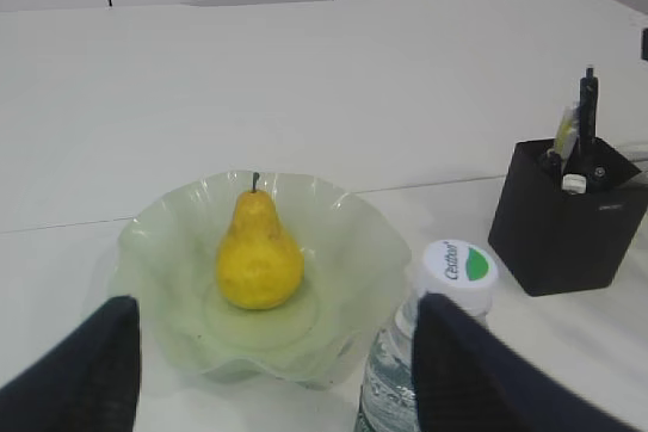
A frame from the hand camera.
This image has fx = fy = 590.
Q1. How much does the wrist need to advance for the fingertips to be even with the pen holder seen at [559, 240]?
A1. 29.4 centimeters

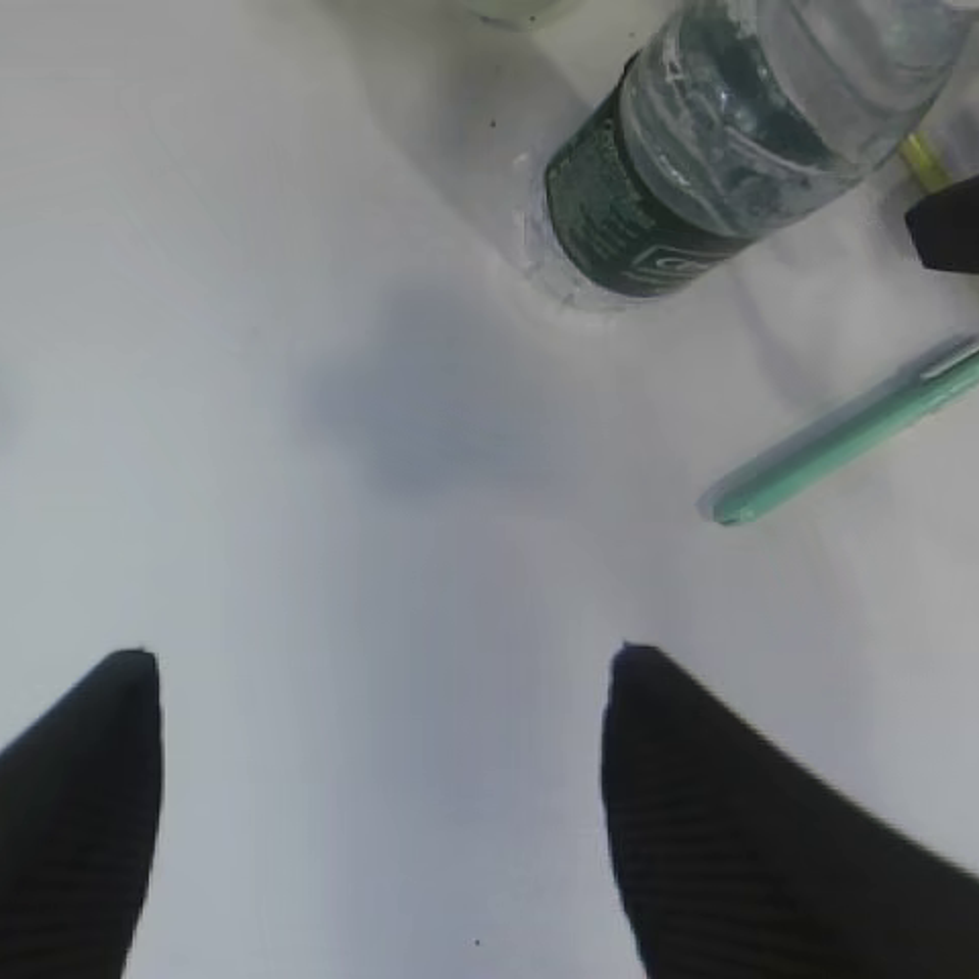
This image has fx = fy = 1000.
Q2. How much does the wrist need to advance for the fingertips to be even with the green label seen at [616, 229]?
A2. 17.9 centimeters

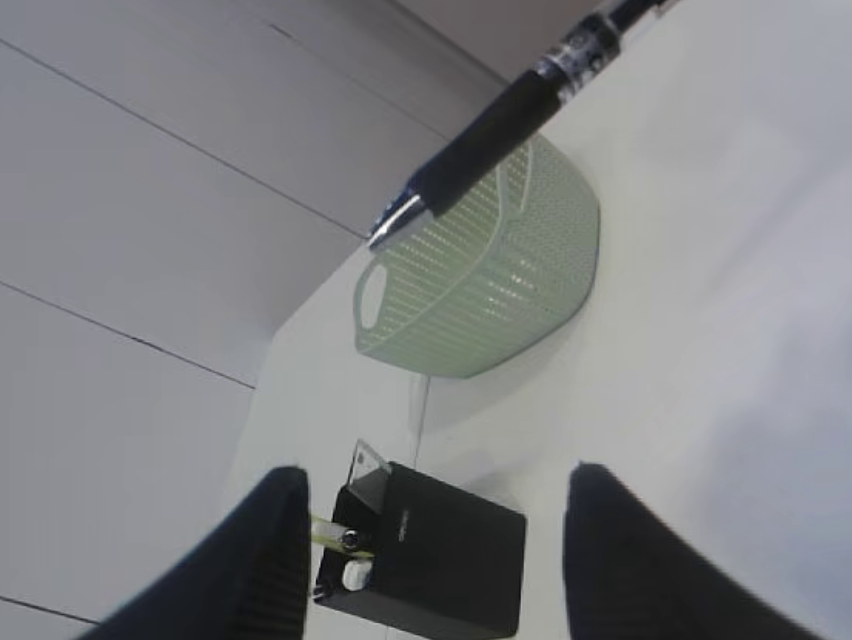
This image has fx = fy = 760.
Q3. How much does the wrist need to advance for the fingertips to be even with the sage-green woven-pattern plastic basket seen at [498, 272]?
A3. 36.5 centimeters

